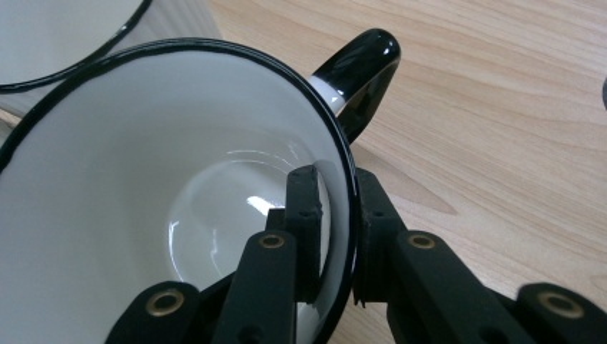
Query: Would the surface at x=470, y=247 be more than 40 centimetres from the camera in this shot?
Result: No
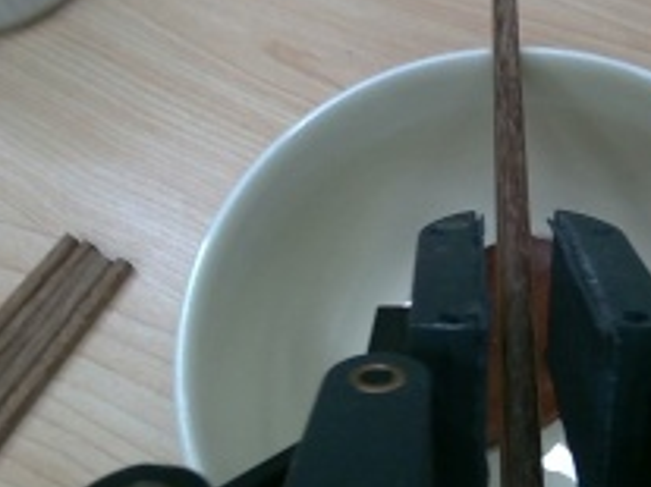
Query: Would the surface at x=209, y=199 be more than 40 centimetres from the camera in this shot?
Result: No
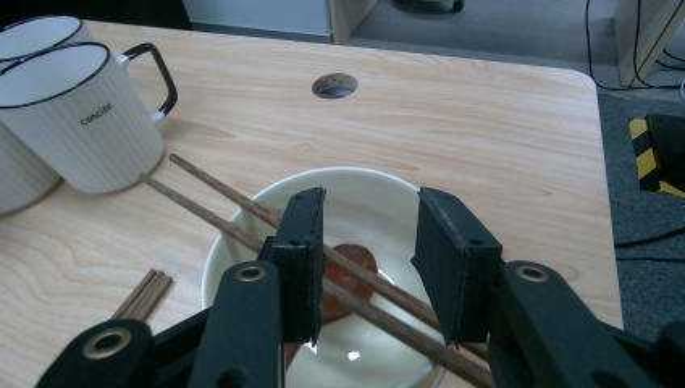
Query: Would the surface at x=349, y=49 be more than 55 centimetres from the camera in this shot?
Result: No
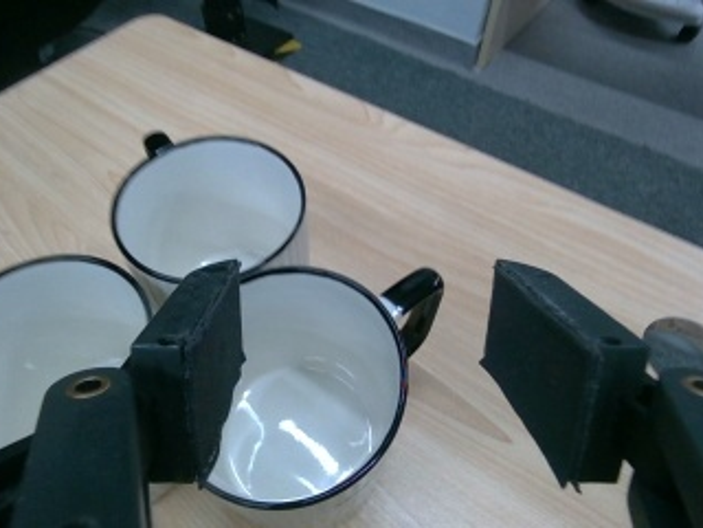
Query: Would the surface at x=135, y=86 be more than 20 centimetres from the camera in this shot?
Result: Yes
